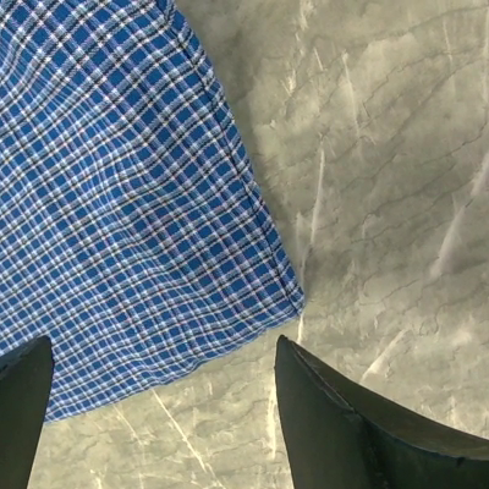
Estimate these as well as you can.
The left-right offset of the cloth @ column 6, row 174 with respect to the end effector is six centimetres left.
The cloth @ column 6, row 174 lies ahead of the gripper tips, along the gripper axis, by seven centimetres.
